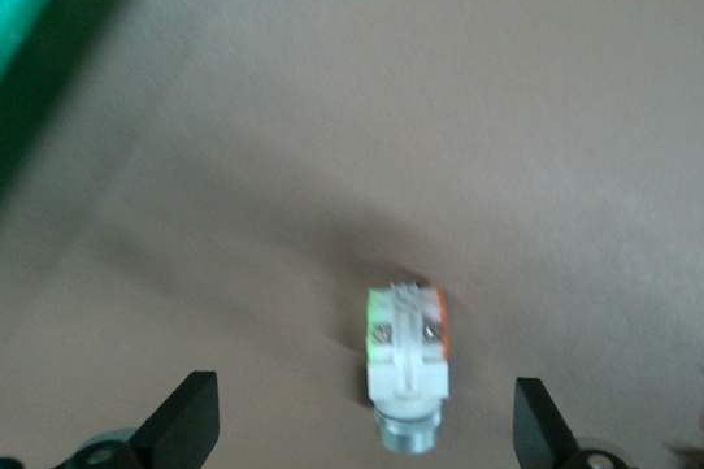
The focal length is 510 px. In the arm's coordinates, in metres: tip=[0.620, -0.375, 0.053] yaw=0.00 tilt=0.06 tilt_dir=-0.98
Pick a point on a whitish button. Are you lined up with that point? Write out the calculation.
Whitish button: at (407, 361)
Where the gripper would land: (369, 374)
Gap right in the image ≈ 0.014 m
Gap up in the image ≈ 0.005 m
Image right, in the arm's axes = (cos(yaw), sin(yaw)) = (cos(0.00), sin(0.00)) = (1.000, 0.000)
Image up, in the arm's axes = (-sin(yaw), cos(yaw)) = (0.000, 1.000)
Move = gap right * image right + gap up * image up = 0.014 * (1.000, 0.000) + 0.005 * (0.000, 1.000) = (0.014, 0.005) m
Goal = tip + move = (0.620, -0.375) + (0.014, 0.005) = (0.634, -0.370) m
Distance to move = sqrt(0.014^2 + 0.005^2) = 0.015 m
Lined up (within 0.02 m)? 0.015 < 0.02, so yes
